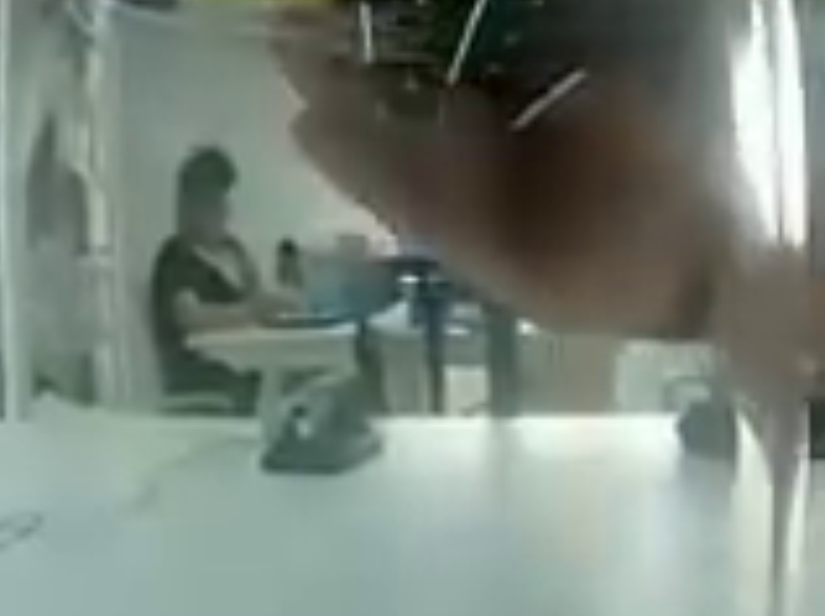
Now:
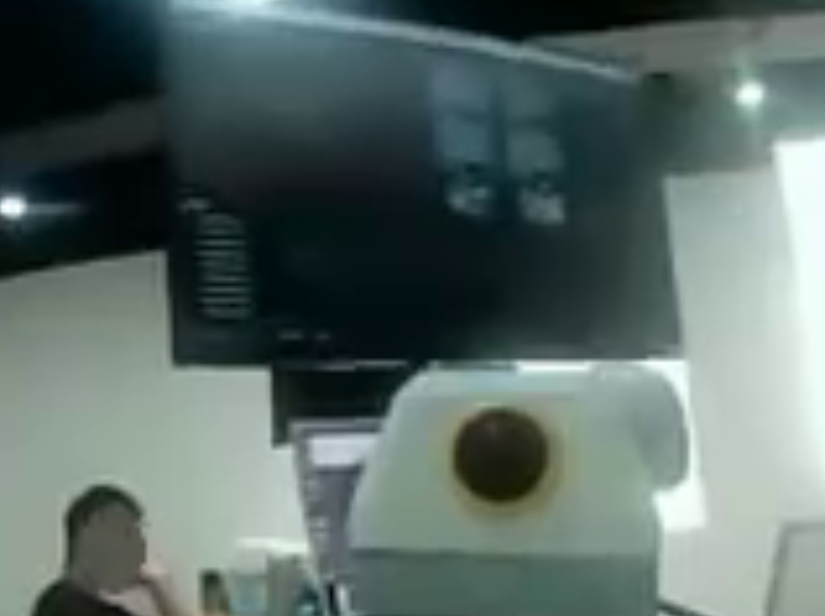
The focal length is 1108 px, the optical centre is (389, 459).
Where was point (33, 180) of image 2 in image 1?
out of view
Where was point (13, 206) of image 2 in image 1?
out of view
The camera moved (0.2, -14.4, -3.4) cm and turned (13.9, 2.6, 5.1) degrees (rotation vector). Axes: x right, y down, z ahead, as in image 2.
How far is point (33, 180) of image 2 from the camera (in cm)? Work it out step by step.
In image 1: out of view, so can't triangulate
Depth ≈ 430.7 cm
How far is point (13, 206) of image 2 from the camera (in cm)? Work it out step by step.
In image 1: out of view, so can't triangulate
Depth ≈ 441.2 cm
